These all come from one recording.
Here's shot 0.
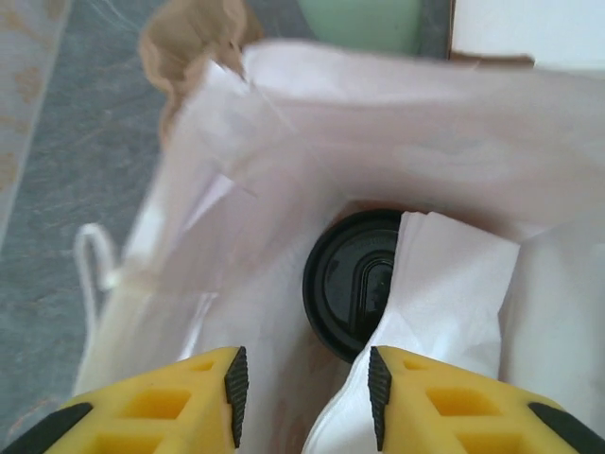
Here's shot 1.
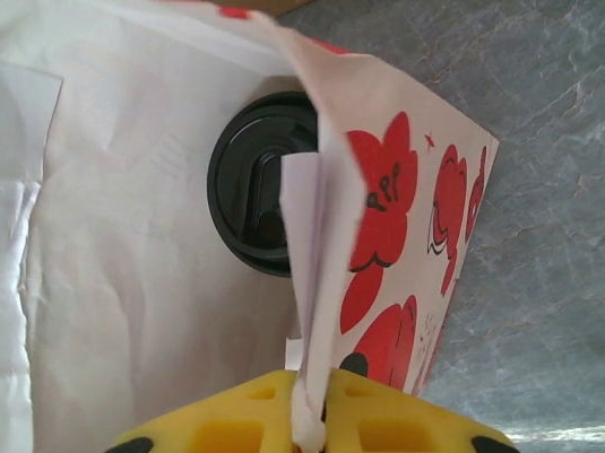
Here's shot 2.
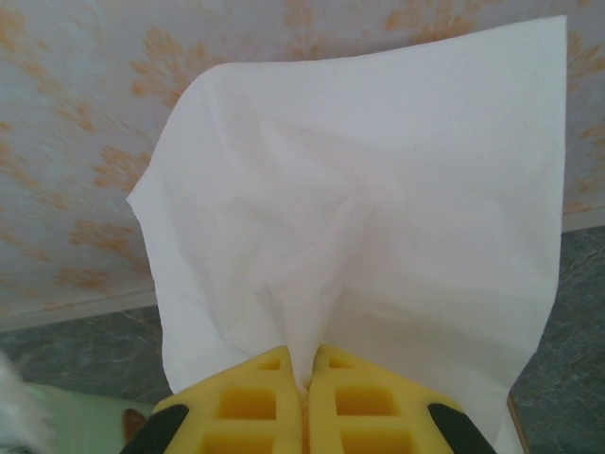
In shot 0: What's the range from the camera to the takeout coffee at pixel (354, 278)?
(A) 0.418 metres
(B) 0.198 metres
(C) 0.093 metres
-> (B)
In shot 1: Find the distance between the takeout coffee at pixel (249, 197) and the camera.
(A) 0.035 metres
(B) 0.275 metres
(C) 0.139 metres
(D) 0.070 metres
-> (C)
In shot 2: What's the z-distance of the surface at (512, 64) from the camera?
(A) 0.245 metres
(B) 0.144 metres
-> (B)
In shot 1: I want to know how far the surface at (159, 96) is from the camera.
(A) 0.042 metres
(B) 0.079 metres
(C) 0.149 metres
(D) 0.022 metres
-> (C)
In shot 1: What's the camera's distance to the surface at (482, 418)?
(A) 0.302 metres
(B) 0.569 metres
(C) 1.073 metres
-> (A)
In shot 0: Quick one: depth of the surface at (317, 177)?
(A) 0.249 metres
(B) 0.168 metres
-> (B)
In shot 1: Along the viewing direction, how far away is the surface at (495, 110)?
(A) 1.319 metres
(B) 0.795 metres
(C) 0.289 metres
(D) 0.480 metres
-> (C)
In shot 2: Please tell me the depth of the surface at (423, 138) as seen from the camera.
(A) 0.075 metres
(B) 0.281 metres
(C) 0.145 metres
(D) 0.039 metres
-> (C)
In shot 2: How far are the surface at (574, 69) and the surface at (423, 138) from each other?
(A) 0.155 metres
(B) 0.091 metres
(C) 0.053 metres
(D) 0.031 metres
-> (A)
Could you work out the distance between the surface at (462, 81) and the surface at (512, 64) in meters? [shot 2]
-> 0.020 metres.
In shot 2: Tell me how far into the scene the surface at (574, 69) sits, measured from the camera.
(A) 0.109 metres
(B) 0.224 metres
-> (B)
